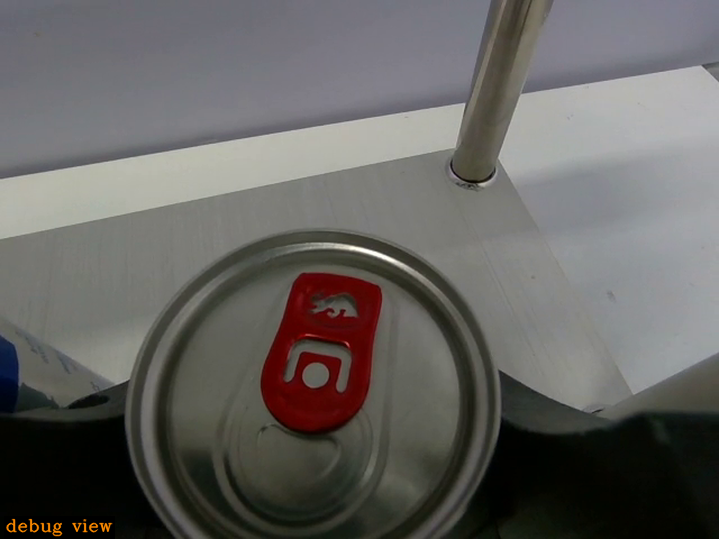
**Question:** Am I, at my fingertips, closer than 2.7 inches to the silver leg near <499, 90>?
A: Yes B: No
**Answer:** B

